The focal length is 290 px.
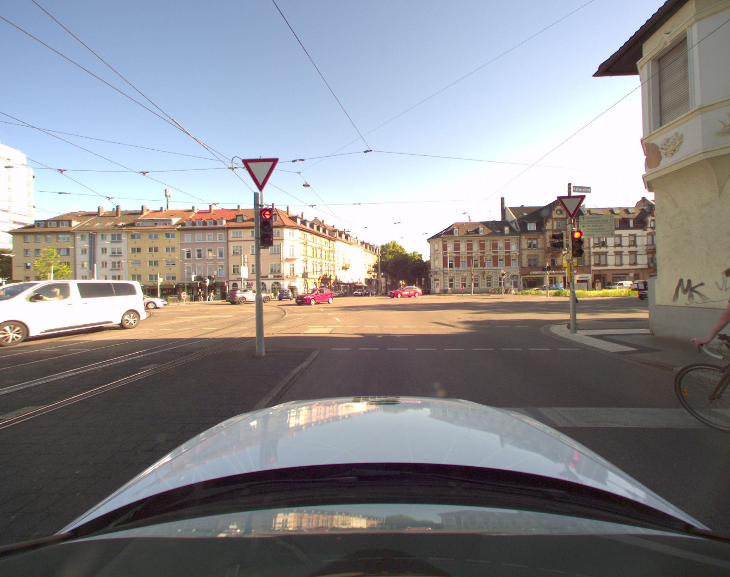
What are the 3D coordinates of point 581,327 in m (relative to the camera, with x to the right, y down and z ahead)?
(7.28, 1.30, 9.58)

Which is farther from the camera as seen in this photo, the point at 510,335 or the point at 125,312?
the point at 125,312

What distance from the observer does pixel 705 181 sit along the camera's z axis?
19.9 feet

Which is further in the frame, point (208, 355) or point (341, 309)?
point (341, 309)

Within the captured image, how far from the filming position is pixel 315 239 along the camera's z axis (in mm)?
67669

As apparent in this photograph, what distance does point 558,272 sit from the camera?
5453 centimetres

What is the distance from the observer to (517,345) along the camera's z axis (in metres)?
7.30

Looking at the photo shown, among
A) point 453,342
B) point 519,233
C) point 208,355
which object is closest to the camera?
point 208,355

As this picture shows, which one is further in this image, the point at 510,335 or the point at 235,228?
the point at 235,228

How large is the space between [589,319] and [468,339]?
7.01m

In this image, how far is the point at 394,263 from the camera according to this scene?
2729 inches

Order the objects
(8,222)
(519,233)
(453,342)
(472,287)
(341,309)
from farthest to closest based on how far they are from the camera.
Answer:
(8,222), (519,233), (472,287), (341,309), (453,342)

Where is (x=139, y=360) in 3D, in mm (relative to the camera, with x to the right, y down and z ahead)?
(-4600, 1458, 6104)

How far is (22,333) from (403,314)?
1357 centimetres

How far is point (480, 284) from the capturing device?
56.9 meters

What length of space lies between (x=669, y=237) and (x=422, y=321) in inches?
307

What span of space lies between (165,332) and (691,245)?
15.3 meters

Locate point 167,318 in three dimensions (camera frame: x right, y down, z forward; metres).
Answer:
(-10.49, 1.57, 15.77)

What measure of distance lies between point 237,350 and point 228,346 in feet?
2.68

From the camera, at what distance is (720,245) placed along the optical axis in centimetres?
594

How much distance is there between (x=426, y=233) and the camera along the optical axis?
73.6 ft

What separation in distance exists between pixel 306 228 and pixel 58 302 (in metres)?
53.6

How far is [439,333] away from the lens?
914 centimetres
